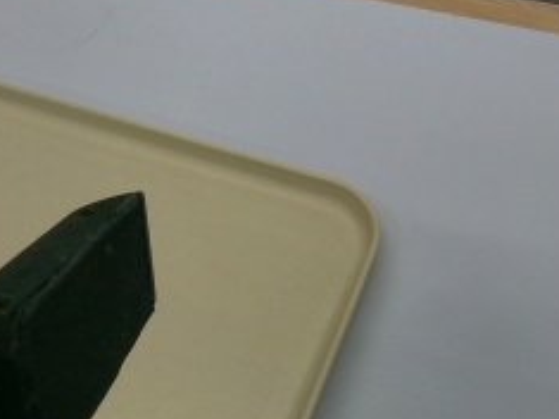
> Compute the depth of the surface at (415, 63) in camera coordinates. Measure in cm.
33.5 centimetres.
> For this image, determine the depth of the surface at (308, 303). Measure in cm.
21.9 centimetres.
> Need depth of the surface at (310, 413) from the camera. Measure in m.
0.182 metres.
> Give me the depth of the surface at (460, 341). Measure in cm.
20.4 centimetres.
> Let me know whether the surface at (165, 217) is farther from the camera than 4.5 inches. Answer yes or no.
Yes.
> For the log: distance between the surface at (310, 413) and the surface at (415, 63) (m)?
0.241 metres.
